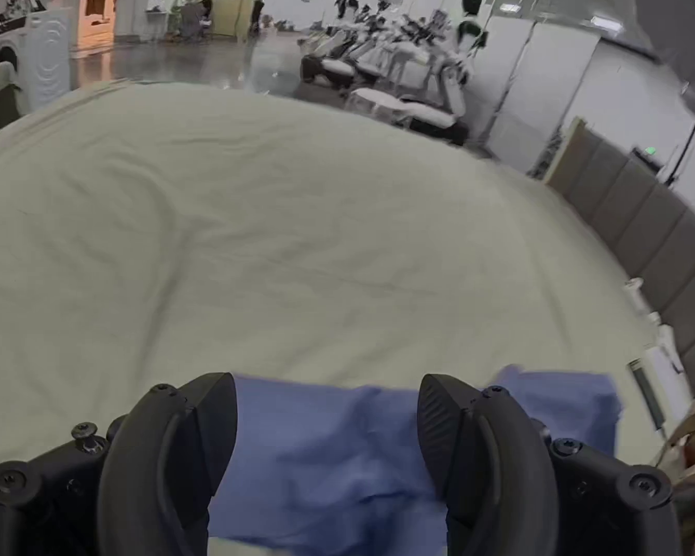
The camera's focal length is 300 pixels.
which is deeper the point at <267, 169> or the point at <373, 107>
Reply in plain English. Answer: The point at <373, 107>, I'd say.
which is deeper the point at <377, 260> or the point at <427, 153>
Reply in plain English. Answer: The point at <427, 153>, I'd say.
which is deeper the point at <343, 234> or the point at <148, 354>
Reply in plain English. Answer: The point at <343, 234>, I'd say.
